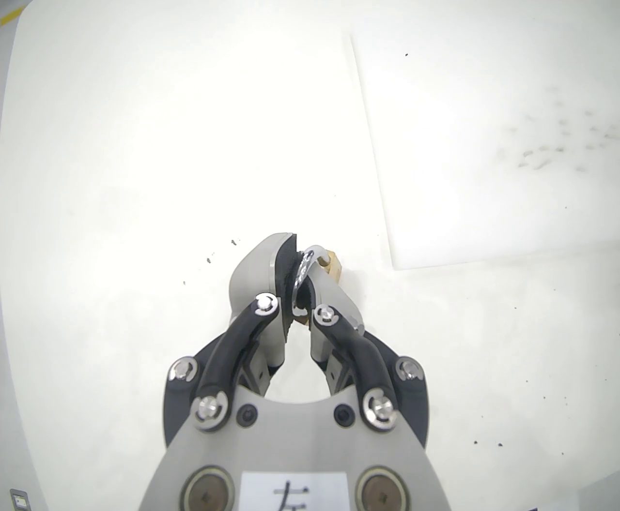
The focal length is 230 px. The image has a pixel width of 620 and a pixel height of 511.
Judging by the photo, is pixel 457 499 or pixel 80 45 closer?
pixel 457 499

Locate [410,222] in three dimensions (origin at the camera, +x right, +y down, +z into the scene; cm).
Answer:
(7.8, -2.3, 16.4)

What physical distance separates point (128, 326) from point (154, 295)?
0.108 feet

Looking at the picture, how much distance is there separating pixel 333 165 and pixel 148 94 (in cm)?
16.4

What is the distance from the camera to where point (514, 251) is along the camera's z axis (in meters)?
0.159

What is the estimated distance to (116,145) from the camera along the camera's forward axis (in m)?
0.181

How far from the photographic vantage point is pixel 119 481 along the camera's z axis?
0.169 meters

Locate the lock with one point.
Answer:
(334, 265)

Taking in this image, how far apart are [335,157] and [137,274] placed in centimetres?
17.5

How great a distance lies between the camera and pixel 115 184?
179 mm

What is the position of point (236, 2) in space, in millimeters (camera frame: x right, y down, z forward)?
(-55, -216, 181)

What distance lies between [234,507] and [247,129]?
199 millimetres

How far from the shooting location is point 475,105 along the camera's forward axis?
16.4 cm

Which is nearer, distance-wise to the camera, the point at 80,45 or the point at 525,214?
the point at 525,214

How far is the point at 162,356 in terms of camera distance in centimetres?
17.1

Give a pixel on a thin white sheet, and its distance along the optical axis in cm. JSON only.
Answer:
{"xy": [484, 146], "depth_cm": 16.3}

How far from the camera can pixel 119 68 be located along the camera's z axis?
0.184 metres

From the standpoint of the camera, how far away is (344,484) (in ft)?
0.154
